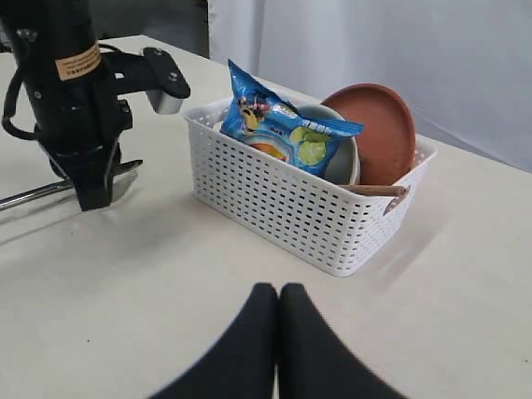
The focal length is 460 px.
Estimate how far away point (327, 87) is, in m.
1.050
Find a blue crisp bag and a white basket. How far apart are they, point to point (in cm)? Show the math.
Blue crisp bag: at (261, 121), depth ≈ 40.0 cm
White basket: at (329, 226), depth ≈ 38.2 cm
Difference across the image ≈ 10.7 cm
Depth difference = 40.0 - 38.2 = 1.8 cm
Distance = √(difference across the image² + depth difference²) = √(10.7² + 1.8²) = 10.9 cm
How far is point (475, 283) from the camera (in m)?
0.423
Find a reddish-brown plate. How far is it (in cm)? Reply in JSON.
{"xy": [385, 142], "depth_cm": 43.6}
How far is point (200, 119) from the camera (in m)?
0.464
